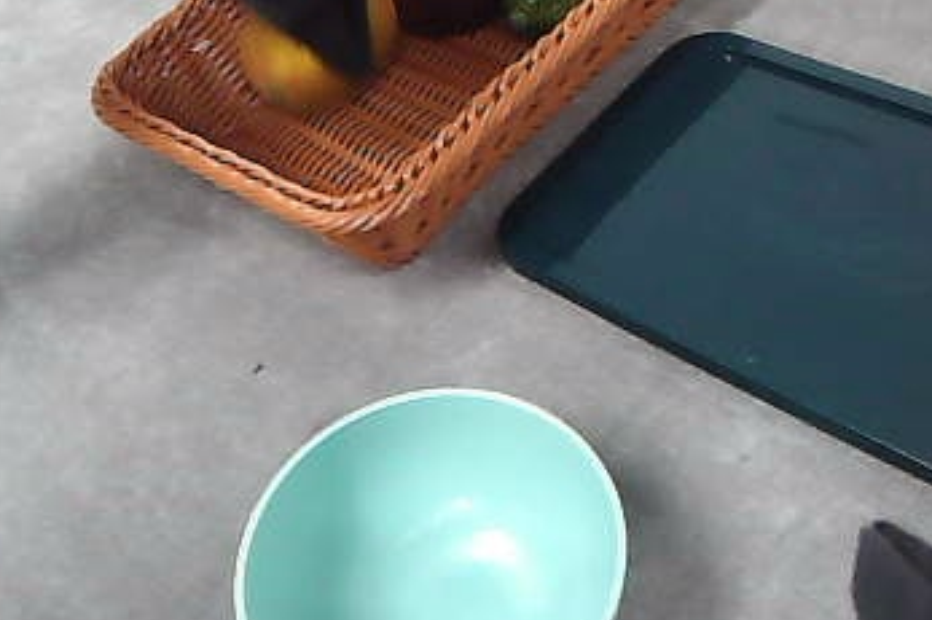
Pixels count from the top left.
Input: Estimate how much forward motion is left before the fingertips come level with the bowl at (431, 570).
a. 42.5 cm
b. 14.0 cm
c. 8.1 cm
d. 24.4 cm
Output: d
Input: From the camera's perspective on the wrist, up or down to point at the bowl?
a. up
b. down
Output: b
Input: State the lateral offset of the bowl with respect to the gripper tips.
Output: Right by 0.7 cm.
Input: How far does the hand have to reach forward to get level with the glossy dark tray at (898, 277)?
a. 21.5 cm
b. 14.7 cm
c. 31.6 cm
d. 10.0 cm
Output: c
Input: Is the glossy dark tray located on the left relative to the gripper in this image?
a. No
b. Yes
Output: a
